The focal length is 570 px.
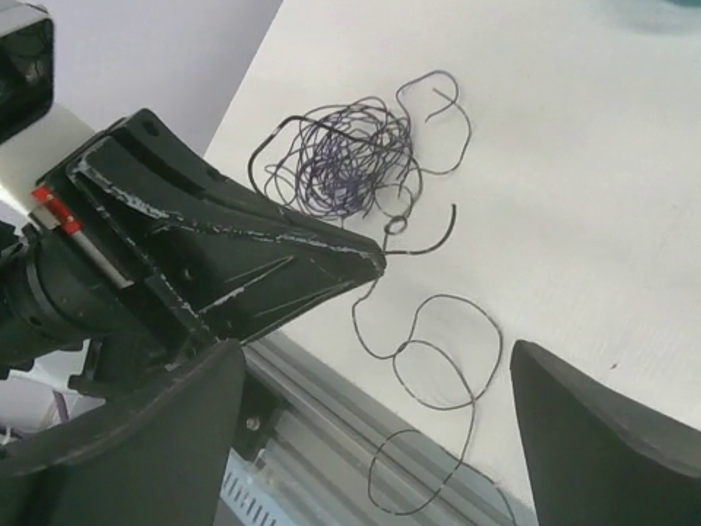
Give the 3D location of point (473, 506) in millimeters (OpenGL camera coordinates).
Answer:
(87, -172, -390)

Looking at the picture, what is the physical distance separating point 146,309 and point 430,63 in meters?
0.426

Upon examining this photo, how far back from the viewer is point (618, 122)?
42.1 cm

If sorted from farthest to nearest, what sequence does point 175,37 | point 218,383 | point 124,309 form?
point 175,37, point 124,309, point 218,383

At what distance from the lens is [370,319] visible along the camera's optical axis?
1.660 ft

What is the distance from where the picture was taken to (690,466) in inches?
2.70

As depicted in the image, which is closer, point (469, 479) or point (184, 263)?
point (184, 263)

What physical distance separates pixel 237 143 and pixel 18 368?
0.428 meters

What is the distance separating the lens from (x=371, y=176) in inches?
21.35

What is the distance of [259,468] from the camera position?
1.729ft

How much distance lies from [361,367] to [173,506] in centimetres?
39.5

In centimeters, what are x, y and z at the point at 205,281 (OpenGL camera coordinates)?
(-6.0, -0.8, -23.9)

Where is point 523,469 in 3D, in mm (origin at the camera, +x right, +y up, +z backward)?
(119, -142, -377)

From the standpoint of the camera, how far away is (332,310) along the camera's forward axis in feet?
1.764

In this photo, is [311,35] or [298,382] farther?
[311,35]

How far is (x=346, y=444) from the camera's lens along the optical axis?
47.5 centimetres

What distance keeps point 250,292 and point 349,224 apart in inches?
12.75

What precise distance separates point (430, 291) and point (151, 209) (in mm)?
300

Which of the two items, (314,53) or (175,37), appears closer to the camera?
(314,53)

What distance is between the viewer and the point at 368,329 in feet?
1.648

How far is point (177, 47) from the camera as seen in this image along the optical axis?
774mm

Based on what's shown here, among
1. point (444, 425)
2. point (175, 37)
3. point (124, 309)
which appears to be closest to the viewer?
point (124, 309)

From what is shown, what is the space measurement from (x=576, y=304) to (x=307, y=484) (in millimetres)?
272
